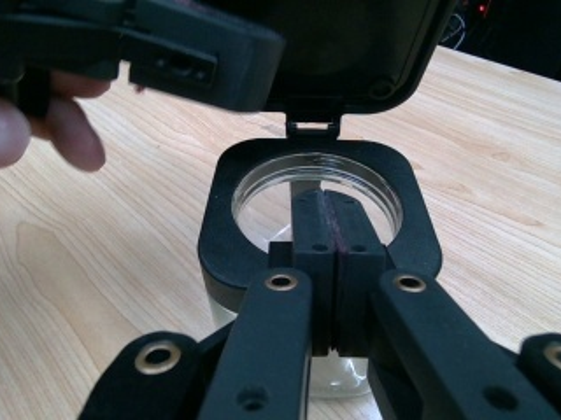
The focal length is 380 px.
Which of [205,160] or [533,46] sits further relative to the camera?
[533,46]

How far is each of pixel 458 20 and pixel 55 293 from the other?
181.7 centimetres

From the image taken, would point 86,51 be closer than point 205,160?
Yes

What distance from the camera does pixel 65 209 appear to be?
244mm

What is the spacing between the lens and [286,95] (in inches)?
5.58

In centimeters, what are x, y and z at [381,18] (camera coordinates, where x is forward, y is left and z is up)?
(10.7, -2.9, 5.4)

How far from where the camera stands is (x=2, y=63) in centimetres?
8.0

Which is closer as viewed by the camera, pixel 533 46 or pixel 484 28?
pixel 533 46

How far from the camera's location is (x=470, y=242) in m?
0.223

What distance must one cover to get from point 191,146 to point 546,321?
25.1cm

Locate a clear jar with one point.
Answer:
[340, 378]

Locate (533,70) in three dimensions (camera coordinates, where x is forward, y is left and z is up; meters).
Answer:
(1.282, -0.874, 0.481)

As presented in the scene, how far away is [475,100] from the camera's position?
1.151 ft

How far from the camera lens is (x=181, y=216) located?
9.42 inches

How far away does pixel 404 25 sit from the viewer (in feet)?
0.373

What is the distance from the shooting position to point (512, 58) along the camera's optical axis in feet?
4.413

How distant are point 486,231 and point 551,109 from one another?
196 millimetres

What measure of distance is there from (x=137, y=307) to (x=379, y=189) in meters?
0.135
